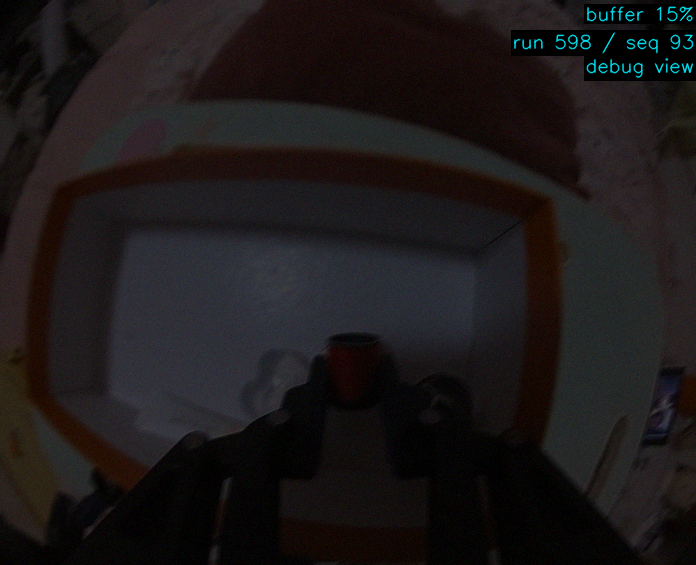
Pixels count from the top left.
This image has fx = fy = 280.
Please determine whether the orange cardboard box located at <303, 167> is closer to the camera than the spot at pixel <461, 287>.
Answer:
Yes.
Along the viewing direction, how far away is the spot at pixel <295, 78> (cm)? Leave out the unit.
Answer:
14.5
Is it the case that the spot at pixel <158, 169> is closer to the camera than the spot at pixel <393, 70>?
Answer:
Yes.
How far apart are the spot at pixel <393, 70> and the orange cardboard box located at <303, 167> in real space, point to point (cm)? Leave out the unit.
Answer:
10.6
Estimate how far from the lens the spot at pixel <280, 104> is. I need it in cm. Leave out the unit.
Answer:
15.6
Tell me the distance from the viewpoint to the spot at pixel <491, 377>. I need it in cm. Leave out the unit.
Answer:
10.5
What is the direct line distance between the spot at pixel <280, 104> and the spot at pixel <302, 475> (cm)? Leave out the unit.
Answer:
19.9
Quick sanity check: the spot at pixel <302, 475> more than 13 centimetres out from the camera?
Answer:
No.
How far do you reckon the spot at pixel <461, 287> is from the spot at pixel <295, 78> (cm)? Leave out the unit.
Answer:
16.4
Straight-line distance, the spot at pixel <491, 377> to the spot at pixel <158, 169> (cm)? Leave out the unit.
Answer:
16.6
